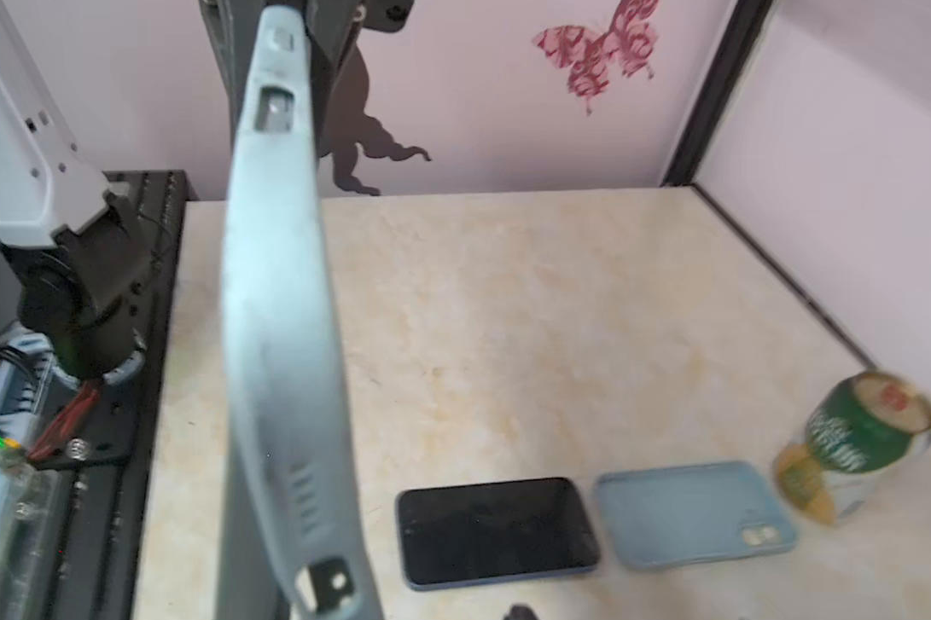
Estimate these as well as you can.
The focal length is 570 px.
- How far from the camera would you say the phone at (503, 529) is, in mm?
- 427 mm
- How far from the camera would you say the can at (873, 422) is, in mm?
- 401 mm
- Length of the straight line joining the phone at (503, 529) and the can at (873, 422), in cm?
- 26.9 cm
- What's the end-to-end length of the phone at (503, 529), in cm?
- 14.5 cm
